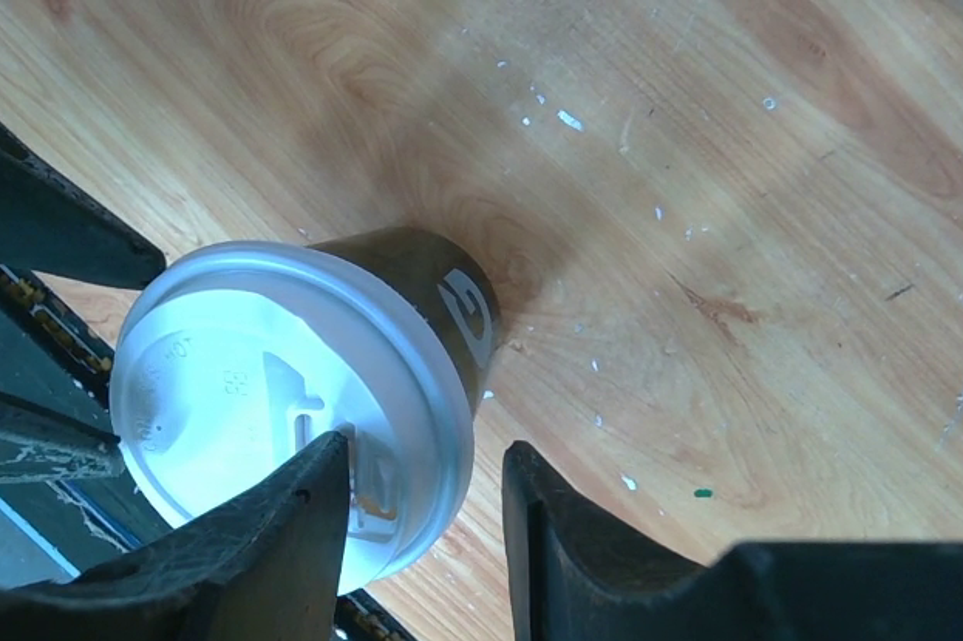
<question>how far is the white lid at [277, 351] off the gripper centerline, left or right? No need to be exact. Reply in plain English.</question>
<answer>That's 3 cm left.</answer>
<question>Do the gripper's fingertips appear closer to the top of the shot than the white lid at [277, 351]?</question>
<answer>No.</answer>
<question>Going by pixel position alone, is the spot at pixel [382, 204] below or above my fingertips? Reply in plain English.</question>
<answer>In the shot, the spot at pixel [382, 204] is above the fingertips.</answer>
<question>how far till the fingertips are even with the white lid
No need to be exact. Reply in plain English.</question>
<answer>About 1 cm, forward only.</answer>
